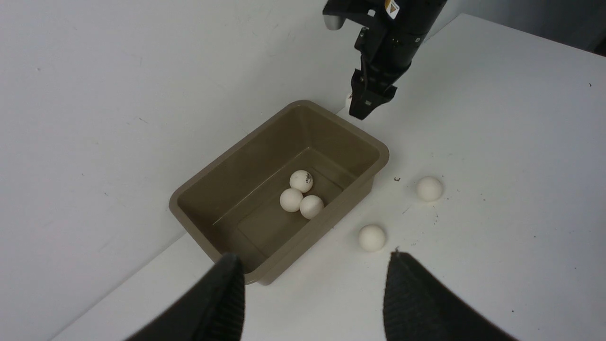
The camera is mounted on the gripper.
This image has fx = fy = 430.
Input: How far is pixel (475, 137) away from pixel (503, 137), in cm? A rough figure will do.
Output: 4
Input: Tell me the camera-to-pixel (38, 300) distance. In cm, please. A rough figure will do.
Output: 62
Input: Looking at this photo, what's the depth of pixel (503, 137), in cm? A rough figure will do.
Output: 73
